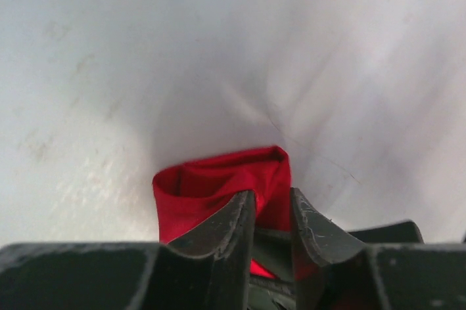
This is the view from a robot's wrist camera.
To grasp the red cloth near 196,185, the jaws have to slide left.
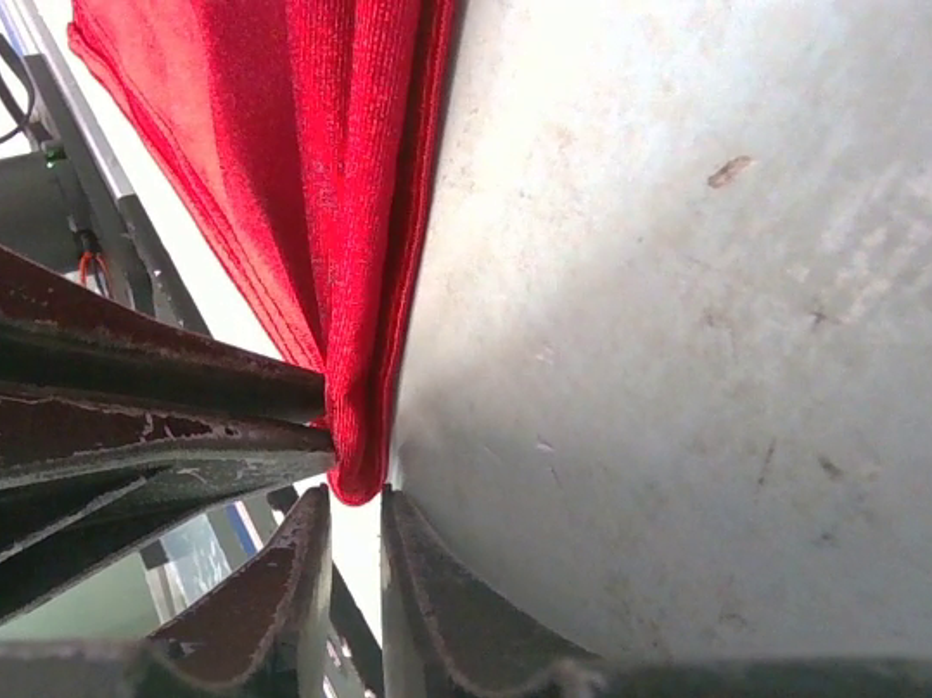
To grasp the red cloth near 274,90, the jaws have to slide left.
